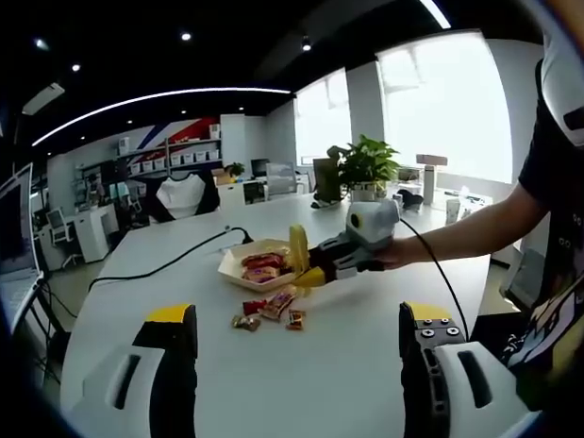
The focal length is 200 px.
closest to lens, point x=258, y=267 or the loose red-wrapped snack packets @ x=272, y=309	loose red-wrapped snack packets @ x=272, y=309
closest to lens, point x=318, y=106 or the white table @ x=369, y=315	white table @ x=369, y=315
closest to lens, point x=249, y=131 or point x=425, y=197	point x=425, y=197
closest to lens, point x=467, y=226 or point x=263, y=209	point x=467, y=226
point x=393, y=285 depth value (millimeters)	335
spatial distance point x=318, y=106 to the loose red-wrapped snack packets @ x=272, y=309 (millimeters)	3803
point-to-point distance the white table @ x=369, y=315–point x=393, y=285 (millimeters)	102
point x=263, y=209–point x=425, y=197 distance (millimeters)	912
